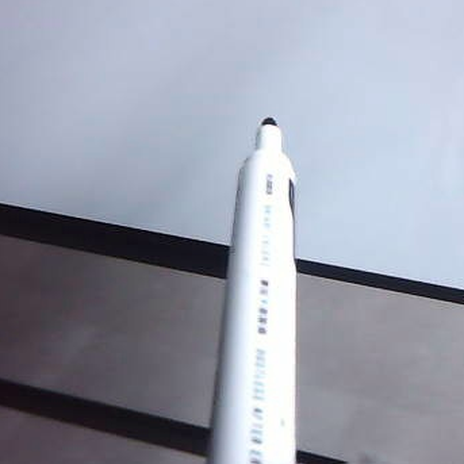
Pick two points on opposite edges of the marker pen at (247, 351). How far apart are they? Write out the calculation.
Real size ≈ 1.4 cm
Edges: (220, 348), (295, 358)
Size in pixels = √((295 − 220)² + (358 − 348)²) = 76 px
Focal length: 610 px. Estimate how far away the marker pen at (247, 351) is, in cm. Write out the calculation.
Depth = focal length × real size ÷ size in pixels = 610 × 1.4 ÷ 76 = 11.2 cm
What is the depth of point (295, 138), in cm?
45.2
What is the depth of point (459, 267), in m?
0.491
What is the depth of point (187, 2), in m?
0.404
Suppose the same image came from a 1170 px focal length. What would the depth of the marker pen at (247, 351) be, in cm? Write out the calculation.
Depth = focal length × real size ÷ size in pixels = 1170 × 1.4 ÷ 76 = 21.6 cm
